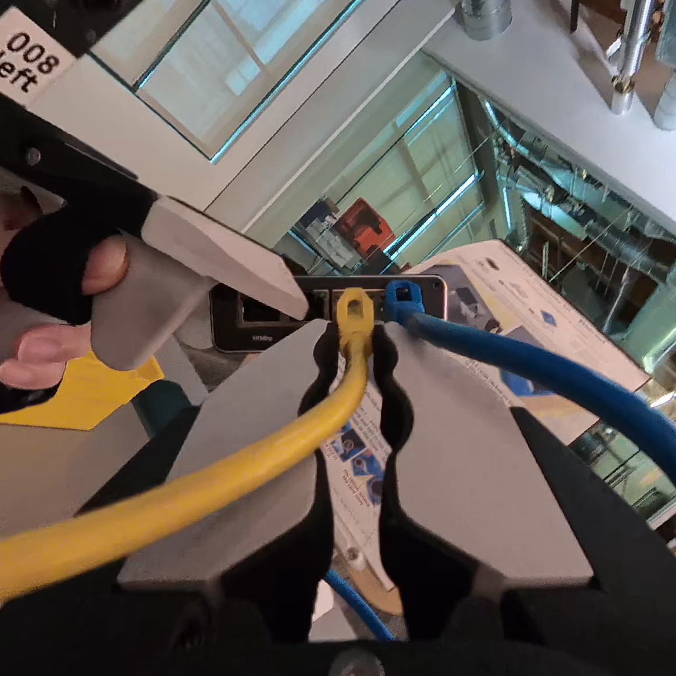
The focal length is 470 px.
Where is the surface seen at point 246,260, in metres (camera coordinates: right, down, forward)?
(-0.028, -0.024, 0.150)

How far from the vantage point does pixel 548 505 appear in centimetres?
7.2

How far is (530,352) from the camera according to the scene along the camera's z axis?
0.278 feet

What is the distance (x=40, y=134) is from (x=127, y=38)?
126.10 inches

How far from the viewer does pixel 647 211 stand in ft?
8.575

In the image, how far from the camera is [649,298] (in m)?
4.749

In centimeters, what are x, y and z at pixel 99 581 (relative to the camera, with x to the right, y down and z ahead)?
(-3.2, 3.4, 6.5)

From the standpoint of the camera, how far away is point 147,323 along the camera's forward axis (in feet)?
0.511

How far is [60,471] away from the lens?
0.449 metres

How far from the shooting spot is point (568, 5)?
3036 mm

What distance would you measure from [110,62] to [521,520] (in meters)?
3.348

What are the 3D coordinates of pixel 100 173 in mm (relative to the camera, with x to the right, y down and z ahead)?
(-69, -48, 144)

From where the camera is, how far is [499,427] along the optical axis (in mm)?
88

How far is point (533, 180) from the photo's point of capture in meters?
4.310
